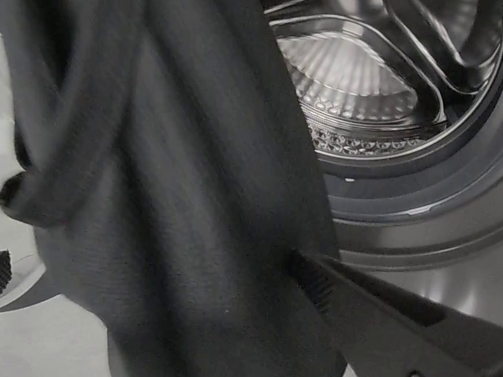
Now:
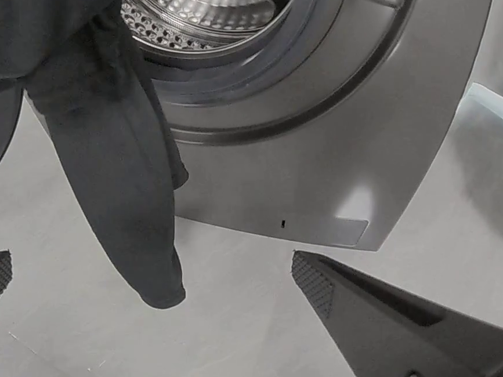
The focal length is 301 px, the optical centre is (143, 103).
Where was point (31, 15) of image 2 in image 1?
moved
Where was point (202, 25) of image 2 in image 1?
[344, 116]
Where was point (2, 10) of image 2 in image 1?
moved
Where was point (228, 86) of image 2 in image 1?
[407, 208]
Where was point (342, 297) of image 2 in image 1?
on the gripper
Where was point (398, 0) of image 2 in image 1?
out of view
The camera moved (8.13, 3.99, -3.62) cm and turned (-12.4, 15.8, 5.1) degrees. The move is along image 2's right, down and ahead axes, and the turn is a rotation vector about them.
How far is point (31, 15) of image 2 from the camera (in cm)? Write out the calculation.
In image 1: it moved, so can't triangulate
Estimated depth ≈ 10.4 cm
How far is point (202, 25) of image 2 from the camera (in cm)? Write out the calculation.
In image 1: (344, 116)
Lens distortion: too large to triangulate
Estimated depth ≈ 57.4 cm
